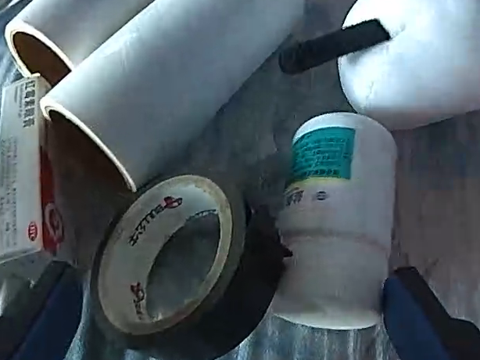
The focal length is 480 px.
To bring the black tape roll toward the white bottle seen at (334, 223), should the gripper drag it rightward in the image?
yes
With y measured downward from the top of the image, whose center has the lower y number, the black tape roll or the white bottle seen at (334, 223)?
the white bottle
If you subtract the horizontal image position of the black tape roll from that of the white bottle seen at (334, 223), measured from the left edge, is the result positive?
yes
